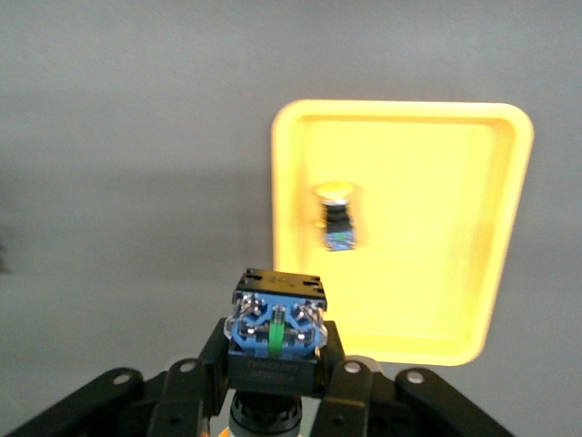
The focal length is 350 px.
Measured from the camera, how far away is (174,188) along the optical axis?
1.461 ft

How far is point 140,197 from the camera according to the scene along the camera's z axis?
17.89 inches

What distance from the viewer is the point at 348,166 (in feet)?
1.346

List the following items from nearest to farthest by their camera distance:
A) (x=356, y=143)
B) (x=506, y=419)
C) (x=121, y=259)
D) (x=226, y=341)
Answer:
(x=226, y=341) < (x=356, y=143) < (x=121, y=259) < (x=506, y=419)

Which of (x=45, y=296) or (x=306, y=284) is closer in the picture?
(x=306, y=284)

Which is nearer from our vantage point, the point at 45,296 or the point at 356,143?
the point at 356,143

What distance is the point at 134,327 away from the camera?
1.743ft

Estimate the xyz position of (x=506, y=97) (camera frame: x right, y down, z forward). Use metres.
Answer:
(0.227, -0.130, 0.371)

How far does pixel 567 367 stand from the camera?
1.573ft

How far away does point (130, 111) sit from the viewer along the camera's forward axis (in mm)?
417

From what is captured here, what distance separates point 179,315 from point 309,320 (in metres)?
0.436

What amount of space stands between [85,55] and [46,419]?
42.8 centimetres

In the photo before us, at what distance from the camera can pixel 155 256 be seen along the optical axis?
19.03 inches

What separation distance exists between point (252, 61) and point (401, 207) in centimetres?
23.8

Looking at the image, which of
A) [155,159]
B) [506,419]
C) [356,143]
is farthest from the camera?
[506,419]

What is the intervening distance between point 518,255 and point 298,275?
391 millimetres

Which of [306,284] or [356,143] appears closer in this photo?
[306,284]

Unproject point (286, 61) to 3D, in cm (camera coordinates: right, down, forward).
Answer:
(-0.7, -17.2, 38.0)

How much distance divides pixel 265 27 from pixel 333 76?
8.8 centimetres

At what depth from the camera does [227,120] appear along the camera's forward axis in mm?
410

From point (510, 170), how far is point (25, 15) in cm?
55.9

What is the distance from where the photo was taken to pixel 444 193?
411mm

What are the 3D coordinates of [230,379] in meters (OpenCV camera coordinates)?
(-0.023, 0.059, 0.129)
